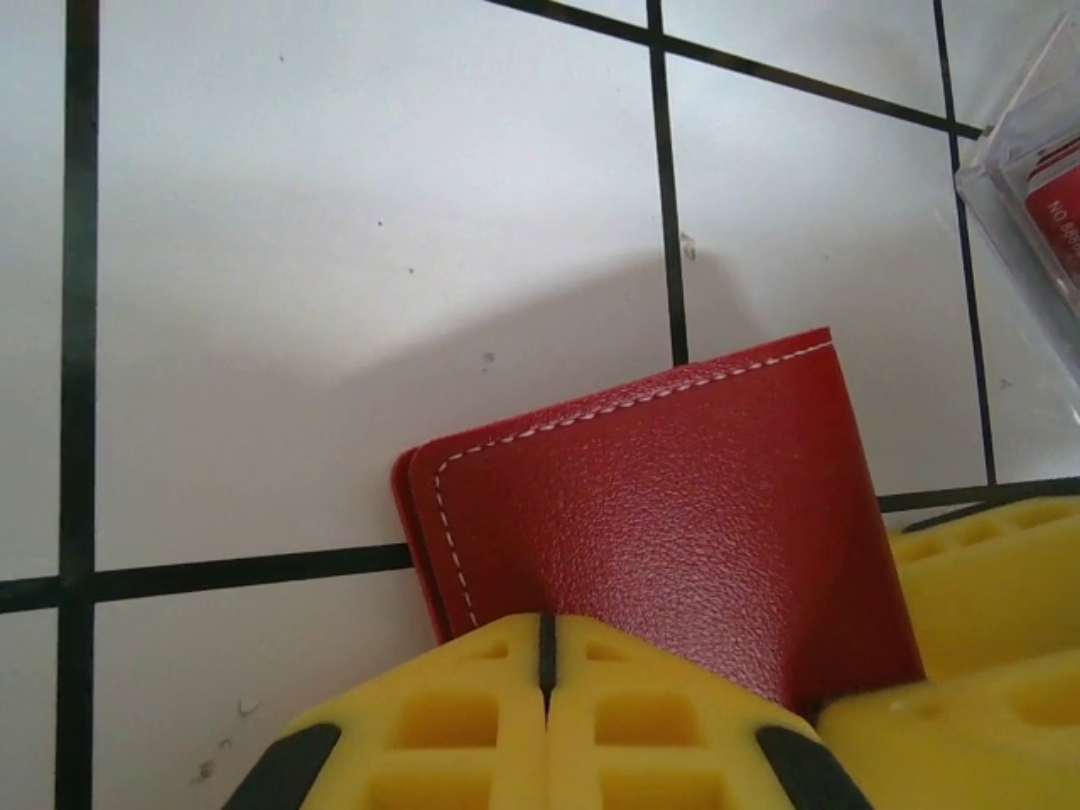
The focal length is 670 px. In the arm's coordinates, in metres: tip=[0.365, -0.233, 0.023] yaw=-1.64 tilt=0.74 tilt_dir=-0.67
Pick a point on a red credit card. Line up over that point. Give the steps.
Red credit card: at (1058, 213)
Spot straight below the gripper: (495, 629)
Gap right in the image ≈ 0.154 m
Gap up in the image ≈ 0.097 m
Image right, in the arm's axes = (cos(yaw), sin(yaw)) = (cos(-1.64), sin(-1.64)) = (-0.069, -0.998)
Image up, in the arm's axes = (-sin(yaw), cos(yaw)) = (0.998, -0.069)
Move = gap right · image right + gap up · image up = 0.154 · (-0.069, -0.998) + 0.097 · (0.998, -0.069) = (0.086, -0.160) m
Target = tip + move = (0.365, -0.233) + (0.086, -0.160) = (0.451, -0.393) m
Length of the move = √(0.086² + (-0.160)²) = 0.182 m
Lined up before moving (within 0.02 m)? 0.182 ≥ 0.02, so no
